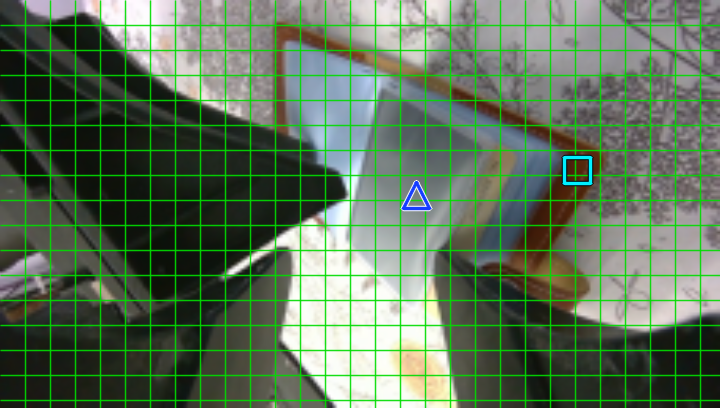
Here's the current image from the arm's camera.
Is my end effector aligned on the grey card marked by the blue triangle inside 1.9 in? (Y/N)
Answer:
Y
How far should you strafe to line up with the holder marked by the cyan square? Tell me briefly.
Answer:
Best guess: 2.8 in to the right.
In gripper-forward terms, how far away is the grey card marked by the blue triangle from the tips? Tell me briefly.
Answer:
About 0.8 in, forward only.
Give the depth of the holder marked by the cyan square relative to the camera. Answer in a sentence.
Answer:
It's roughly 4.8 in from the lens.
